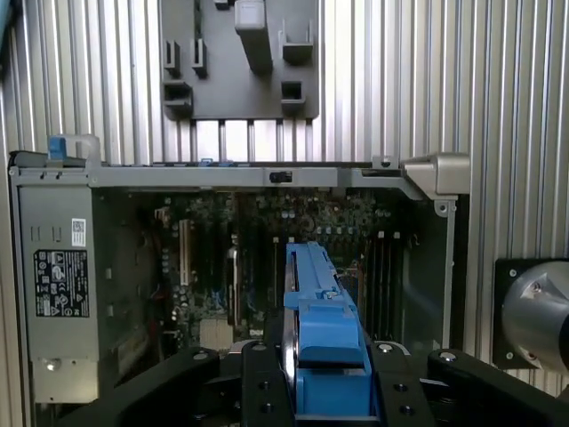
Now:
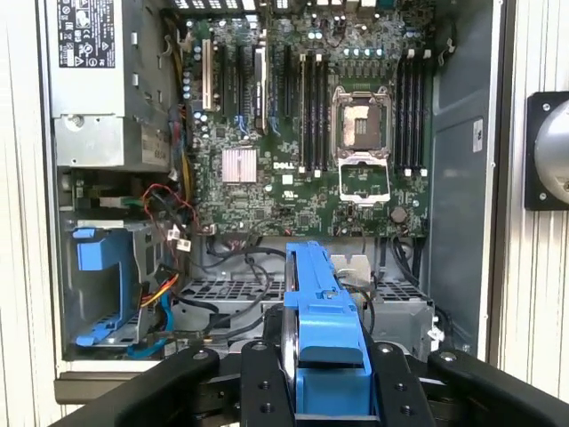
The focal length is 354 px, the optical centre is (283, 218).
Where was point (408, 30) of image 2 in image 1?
[379, 207]
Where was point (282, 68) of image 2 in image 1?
[256, 242]
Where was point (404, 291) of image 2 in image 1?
out of view
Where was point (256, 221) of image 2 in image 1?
hidden
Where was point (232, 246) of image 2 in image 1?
hidden
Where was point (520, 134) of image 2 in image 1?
[488, 295]
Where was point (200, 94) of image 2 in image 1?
[178, 267]
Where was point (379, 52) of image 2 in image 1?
[350, 230]
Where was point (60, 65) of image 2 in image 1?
[37, 314]
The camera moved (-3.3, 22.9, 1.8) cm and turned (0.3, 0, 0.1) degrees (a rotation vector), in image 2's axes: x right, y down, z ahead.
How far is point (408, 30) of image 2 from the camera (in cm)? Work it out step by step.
Match in image 1: (379, 207)
Lens distortion: small
Without the rotation = (379, 207) rotated by (-0.3, 0, -0.1) degrees = (379, 209)
Disparity in y = 209 - 30 = 179 px
Pixels from centre = 209 - 218 = -9 px
Depth = (focal length * move down - pixels from centre * move ahead) / disparity = (354 * 22.9 - (-9) * 1.8) / 179 = (8106.6 - (-16.2)) / 179 = 8122.8 / 179 = 45.4 cm
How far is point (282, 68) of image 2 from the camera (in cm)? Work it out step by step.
Match in image 1: (256, 242)
Lens distortion: small
Without the rotation = (256, 242) rotated by (-0.3, 0, -0.1) degrees = (256, 244)
Disparity in y = 244 - 68 = 176 px
Pixels from centre = 244 - 218 = 26 px
Depth = (focal length * move down - pixels from centre * move ahead) / disparity = (354 * 22.9 - 26 * 1.8) / 176 = (8106.6 - 46.8) / 176 = 8059.8 / 176 = 45.8 cm
